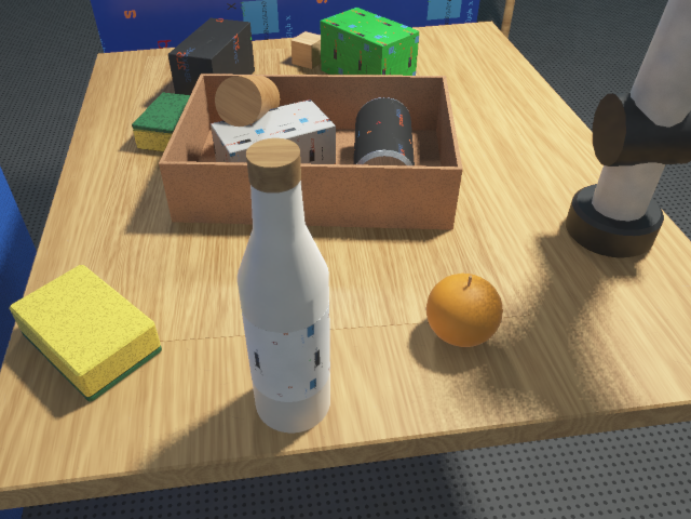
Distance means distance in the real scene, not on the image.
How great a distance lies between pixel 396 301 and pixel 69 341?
11.25 inches

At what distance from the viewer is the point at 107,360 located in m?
0.48

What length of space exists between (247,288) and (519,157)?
48.3cm

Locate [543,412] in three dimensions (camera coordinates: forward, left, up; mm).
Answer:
(492, -153, -118)

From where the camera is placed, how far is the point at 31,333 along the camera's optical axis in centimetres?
50.6

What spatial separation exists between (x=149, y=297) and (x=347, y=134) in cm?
34.5

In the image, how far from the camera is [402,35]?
84.3 centimetres

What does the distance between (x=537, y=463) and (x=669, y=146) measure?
29.43 inches

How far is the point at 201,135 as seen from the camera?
2.490 ft

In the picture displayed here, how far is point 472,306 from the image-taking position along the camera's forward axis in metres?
0.50

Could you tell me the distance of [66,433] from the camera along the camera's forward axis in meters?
0.47

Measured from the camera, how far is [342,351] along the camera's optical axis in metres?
0.53

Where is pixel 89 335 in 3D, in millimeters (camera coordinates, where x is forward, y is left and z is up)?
(495, 209, -62)

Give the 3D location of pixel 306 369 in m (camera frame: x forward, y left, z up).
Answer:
(0.427, 0.027, -0.075)

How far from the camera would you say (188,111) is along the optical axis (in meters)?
0.70

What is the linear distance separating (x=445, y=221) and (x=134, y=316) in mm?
324

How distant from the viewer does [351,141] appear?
0.78 meters

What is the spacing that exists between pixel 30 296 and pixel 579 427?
0.47 meters
